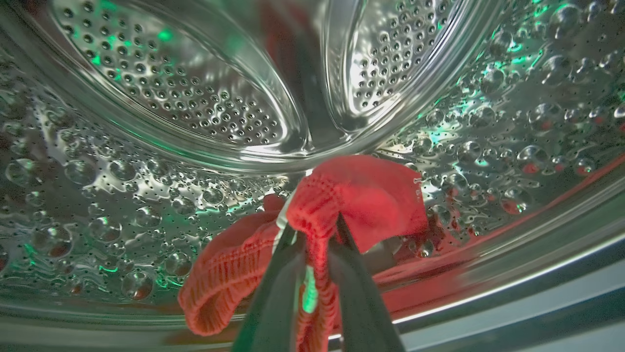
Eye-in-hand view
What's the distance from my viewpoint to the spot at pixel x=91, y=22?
7.8 in.
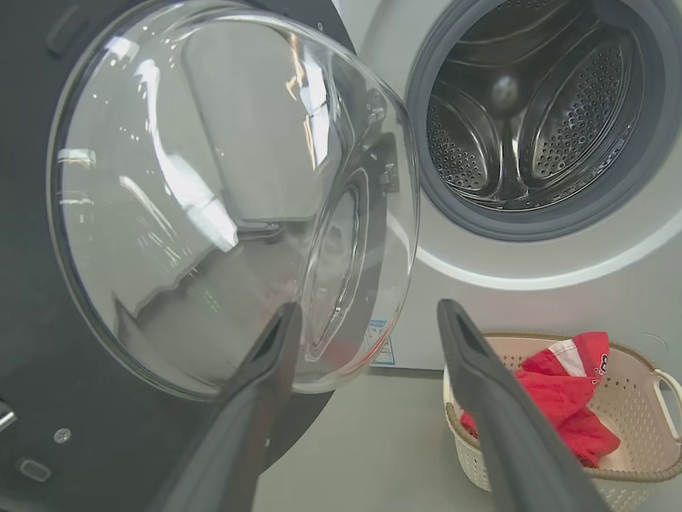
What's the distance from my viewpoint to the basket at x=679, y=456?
13.8 in.
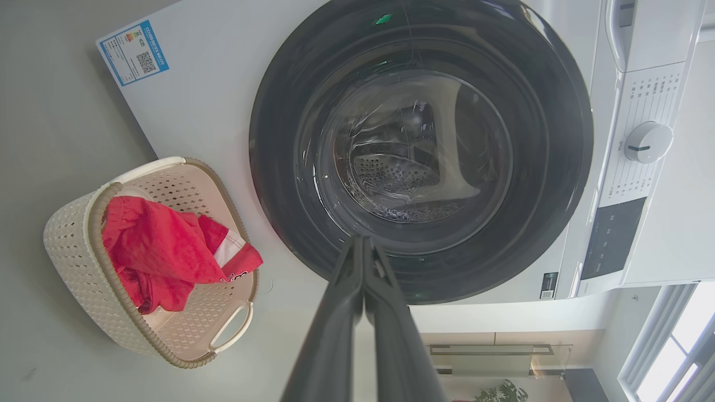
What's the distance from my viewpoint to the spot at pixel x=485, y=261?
15.7 in.
